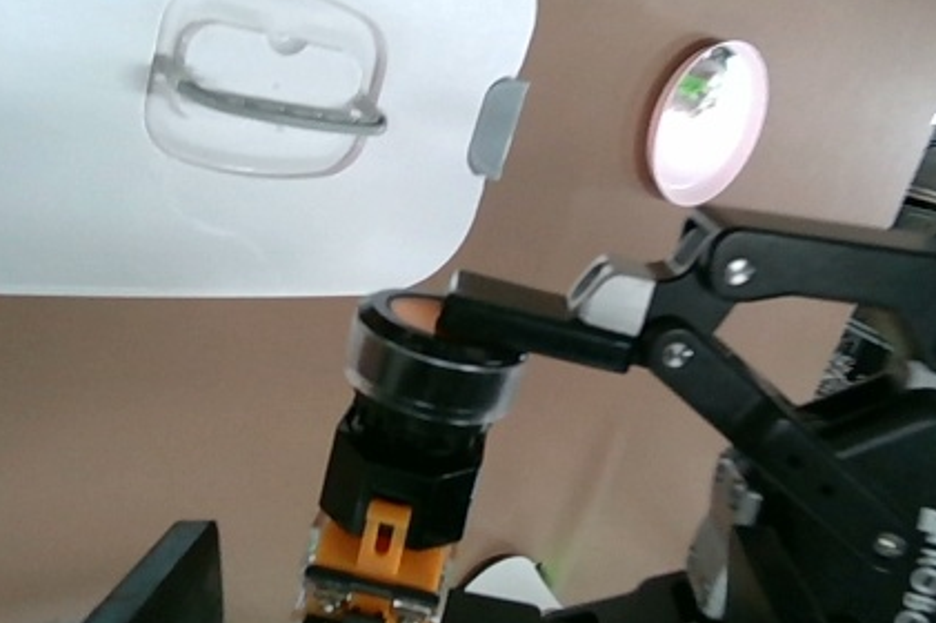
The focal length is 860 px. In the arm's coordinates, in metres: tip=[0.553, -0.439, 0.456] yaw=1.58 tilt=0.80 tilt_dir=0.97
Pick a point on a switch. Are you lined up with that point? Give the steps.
Switch: pixel (407, 457)
Going straight down, the gripper lands at: (437, 535)
Gap right in the image ~ 0.001 m
Gap up in the image ~ 0.014 m
Image right, in the arm's axes = (cos(yaw), sin(yaw)) = (cos(1.58), sin(1.58)) = (-0.009, 1.000)
Image up, in the arm's axes = (-sin(yaw), cos(yaw)) = (-1.000, -0.009)
Move = gap right * image right + gap up * image up = 0.001 * (-0.009, 1.000) + 0.014 * (-1.000, -0.009) = (-0.014, 0.001) m
Goal = tip + move = (0.553, -0.439) + (-0.014, 0.001) = (0.539, -0.438) m
Distance to move = sqrt((-0.014)**2 + 0.001**2) = 0.014 m
Lined up (within 0.02 m)? 0.014 < 0.02, so yes
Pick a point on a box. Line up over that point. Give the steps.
Box: pixel (76, 125)
Going straight down, the gripper lands at: (437, 535)
Gap right in the image ~ 0.015 m (measured in the arm's xy plane; from this camera angle, the point appears left of the landing spot)
Gap up in the image ~ 0.000 m
Image right, in the arm's axes = (cos(yaw), sin(yaw)) = (cos(1.58), sin(1.58)) = (-0.009, 1.000)
Image up, in the arm's axes = (-sin(yaw), cos(yaw)) = (-1.000, -0.009)
Move = gap right * image right + gap up * image up = 0.015 * (-0.009, 1.000) + 0.000 * (-1.000, -0.009) = (0.000, 0.015) m
Goal = tip + move = (0.553, -0.439) + (0.000, 0.015) = (0.553, -0.424) m
Distance to move = sqrt(0.000**2 + 0.015**2) = 0.015 m
Lined up before moving (within 0.02 m)? 0.015 < 0.02, so yes
